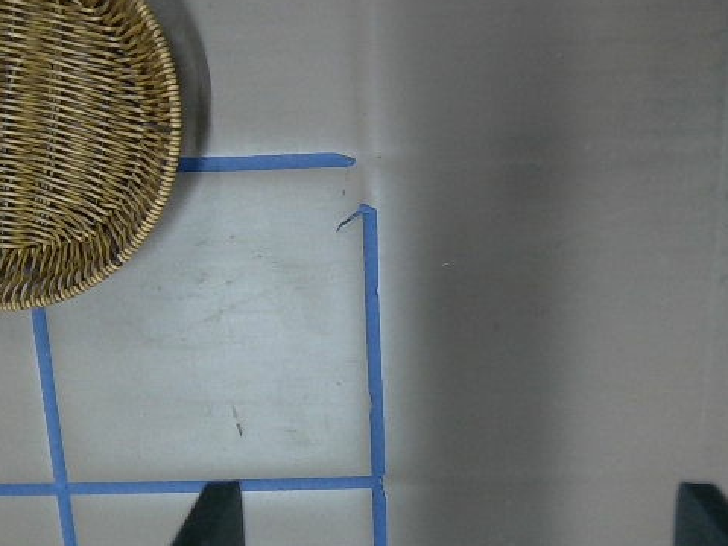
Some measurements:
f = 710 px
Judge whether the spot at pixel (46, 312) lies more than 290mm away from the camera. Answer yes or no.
Yes.

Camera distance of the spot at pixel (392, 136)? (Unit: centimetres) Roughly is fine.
About 47cm.

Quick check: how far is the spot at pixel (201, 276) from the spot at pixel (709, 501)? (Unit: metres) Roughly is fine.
About 0.42m.

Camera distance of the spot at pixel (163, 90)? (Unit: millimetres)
About 446mm.

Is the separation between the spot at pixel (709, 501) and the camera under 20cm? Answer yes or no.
Yes.

